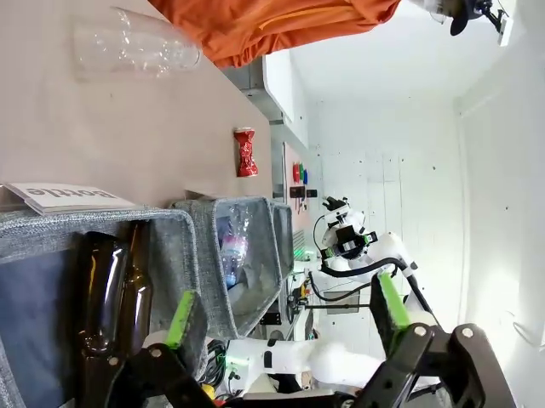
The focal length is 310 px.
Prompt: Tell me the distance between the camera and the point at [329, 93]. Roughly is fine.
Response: 326 centimeters.

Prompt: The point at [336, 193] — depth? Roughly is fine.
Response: 354 centimeters.

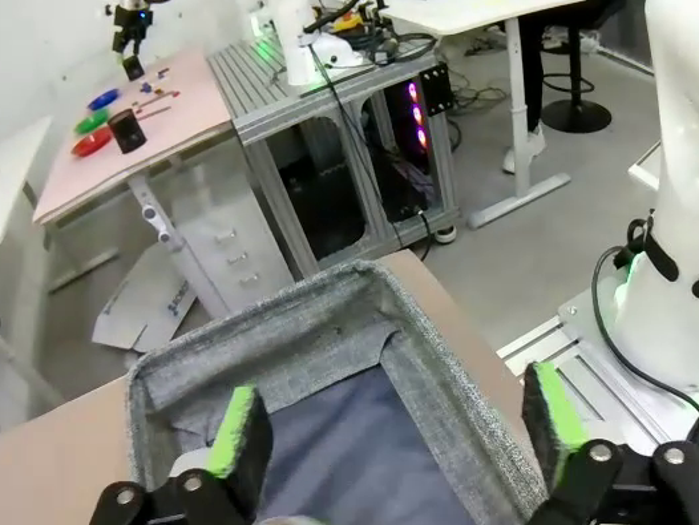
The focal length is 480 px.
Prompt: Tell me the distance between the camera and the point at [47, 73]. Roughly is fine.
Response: 224 centimeters.

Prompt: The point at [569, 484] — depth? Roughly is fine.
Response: 8 centimeters.

